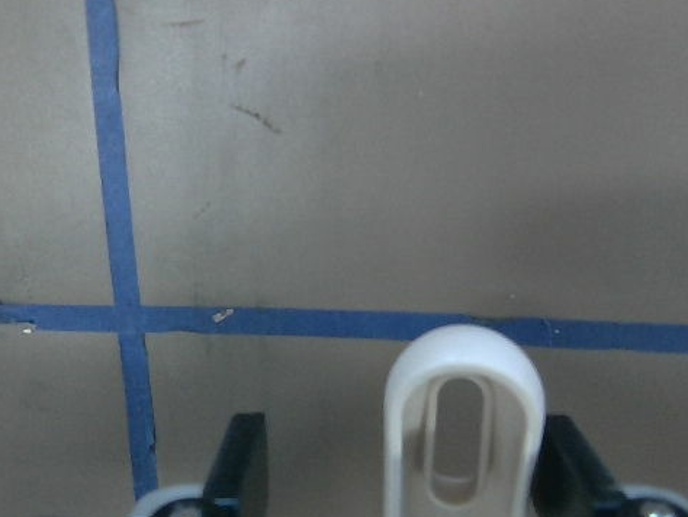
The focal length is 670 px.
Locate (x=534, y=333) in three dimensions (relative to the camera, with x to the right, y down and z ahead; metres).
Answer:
(0.062, 0.024, 0.215)

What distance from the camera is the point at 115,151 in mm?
229

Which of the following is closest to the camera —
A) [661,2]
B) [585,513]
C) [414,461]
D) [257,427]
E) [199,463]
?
[585,513]

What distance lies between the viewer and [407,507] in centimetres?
17.0

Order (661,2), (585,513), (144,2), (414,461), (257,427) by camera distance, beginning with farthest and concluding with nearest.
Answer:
1. (144,2)
2. (661,2)
3. (414,461)
4. (257,427)
5. (585,513)

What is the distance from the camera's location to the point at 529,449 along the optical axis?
0.14 m

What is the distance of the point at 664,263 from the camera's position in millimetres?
206

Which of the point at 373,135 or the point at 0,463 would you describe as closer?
the point at 373,135

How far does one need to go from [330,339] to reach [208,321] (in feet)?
0.14

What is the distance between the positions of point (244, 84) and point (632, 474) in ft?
0.59

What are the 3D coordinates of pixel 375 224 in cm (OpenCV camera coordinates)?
(1.0, -1.1, 21.9)

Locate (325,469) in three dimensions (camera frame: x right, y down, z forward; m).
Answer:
(-0.006, 0.075, 0.234)

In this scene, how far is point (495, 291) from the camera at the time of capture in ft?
0.71

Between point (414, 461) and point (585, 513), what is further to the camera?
point (414, 461)

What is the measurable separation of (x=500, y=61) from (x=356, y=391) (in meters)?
0.12

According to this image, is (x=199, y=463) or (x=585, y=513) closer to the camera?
(x=585, y=513)

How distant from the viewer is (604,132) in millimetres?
204

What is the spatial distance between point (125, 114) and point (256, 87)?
0.150 ft

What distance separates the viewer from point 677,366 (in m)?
0.21

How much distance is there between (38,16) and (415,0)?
124 millimetres

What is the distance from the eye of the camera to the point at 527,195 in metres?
0.21

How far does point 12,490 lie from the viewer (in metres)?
0.26

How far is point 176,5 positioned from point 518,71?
4.32 inches
